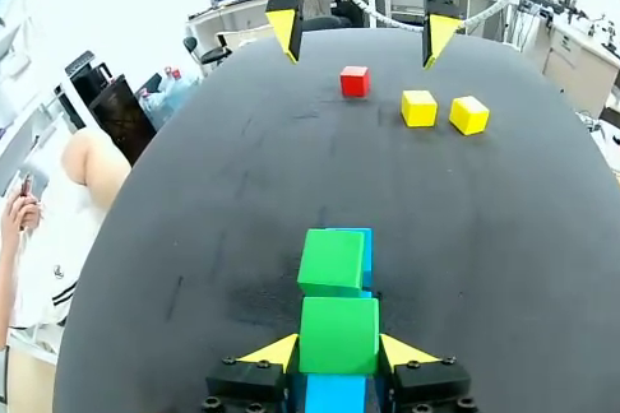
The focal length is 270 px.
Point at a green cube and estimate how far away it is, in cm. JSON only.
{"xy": [338, 326], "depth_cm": 10.0}
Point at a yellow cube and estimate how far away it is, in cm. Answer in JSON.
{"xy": [468, 112], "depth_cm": 23.1}
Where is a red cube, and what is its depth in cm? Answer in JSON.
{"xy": [355, 78], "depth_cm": 28.6}
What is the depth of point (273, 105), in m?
0.320
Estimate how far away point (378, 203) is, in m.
0.219
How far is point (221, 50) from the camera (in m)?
1.701
